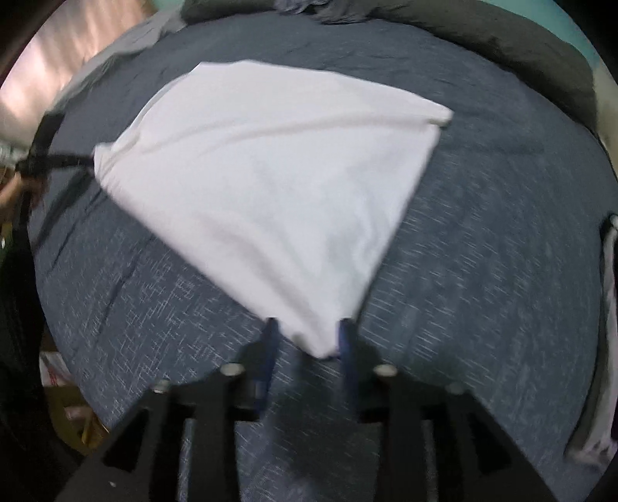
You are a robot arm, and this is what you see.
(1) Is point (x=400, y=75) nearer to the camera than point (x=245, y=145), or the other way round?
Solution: point (x=245, y=145)
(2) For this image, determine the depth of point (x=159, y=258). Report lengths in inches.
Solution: about 6.7 inches
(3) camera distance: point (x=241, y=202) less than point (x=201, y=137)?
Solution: yes
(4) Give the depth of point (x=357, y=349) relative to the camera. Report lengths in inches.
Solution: about 3.6 inches
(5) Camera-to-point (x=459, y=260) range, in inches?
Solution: about 5.9 inches
